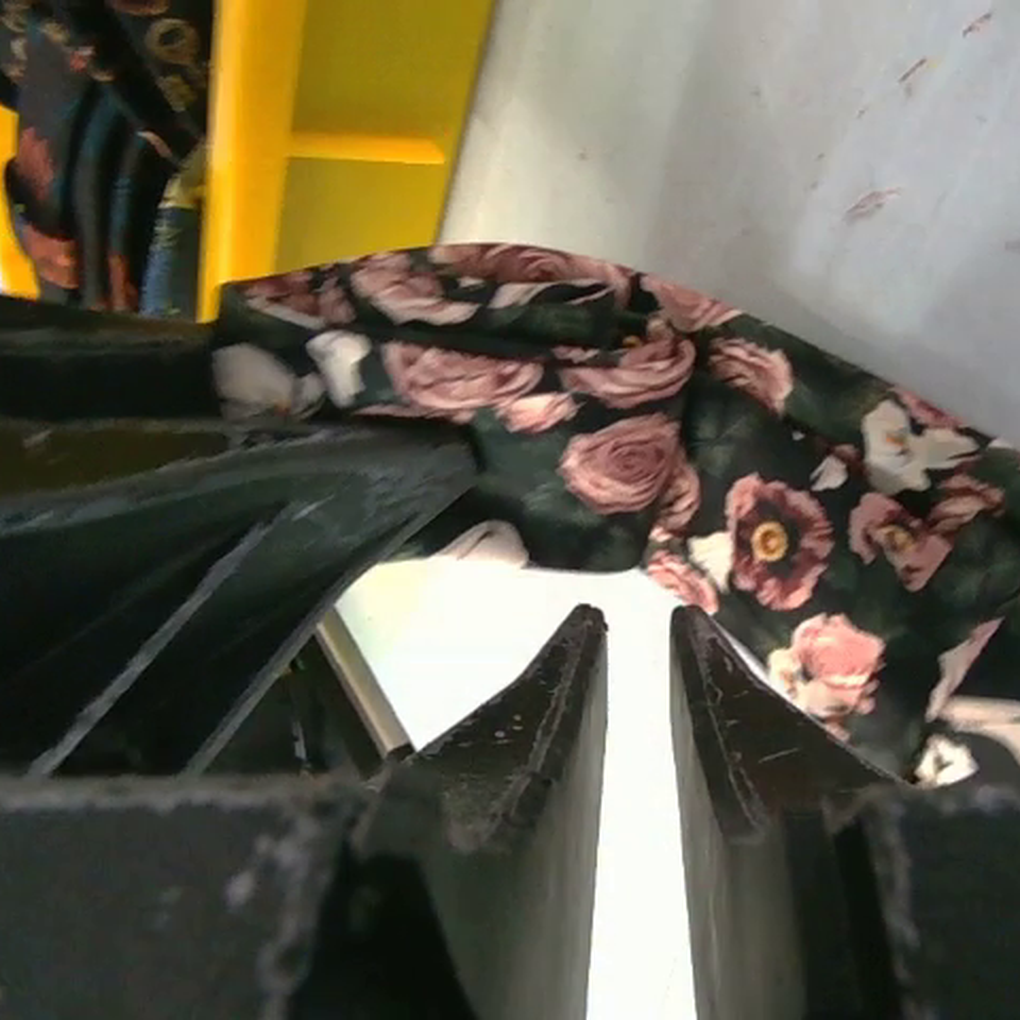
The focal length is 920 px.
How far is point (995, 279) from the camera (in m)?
0.135
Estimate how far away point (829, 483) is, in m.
0.152
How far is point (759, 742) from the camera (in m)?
0.088
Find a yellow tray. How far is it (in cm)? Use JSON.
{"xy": [341, 73], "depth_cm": 18.8}
